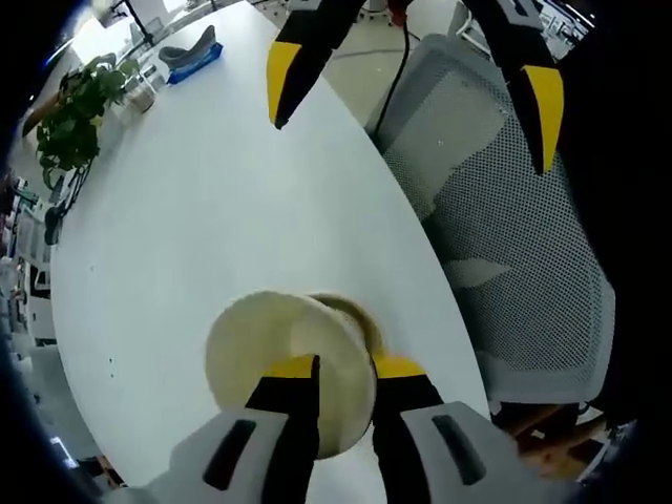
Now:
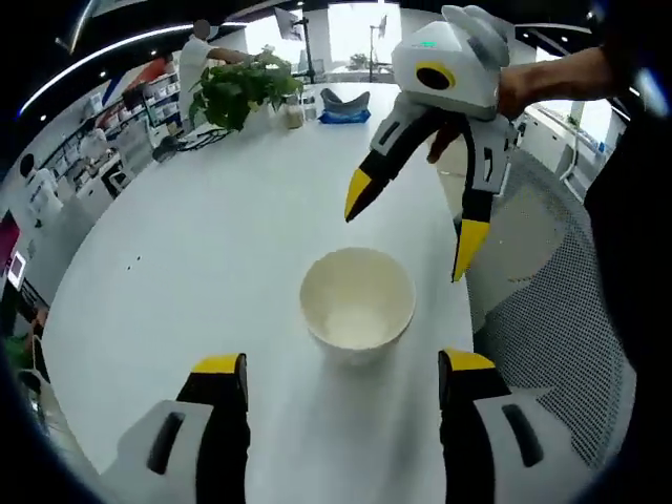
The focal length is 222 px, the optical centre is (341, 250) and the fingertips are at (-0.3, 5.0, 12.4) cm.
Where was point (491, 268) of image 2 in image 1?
[429, 163]
